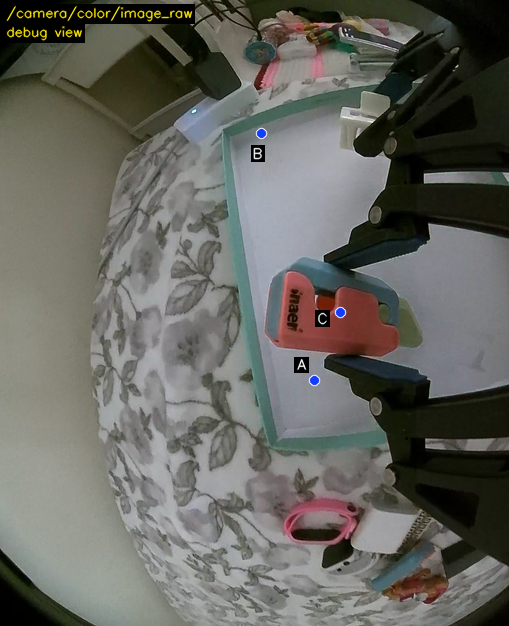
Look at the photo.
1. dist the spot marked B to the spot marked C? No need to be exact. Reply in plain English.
About 22cm, straight-line.
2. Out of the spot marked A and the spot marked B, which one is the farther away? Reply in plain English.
It's the spot marked B.
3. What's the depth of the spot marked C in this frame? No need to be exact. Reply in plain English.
About 10cm.
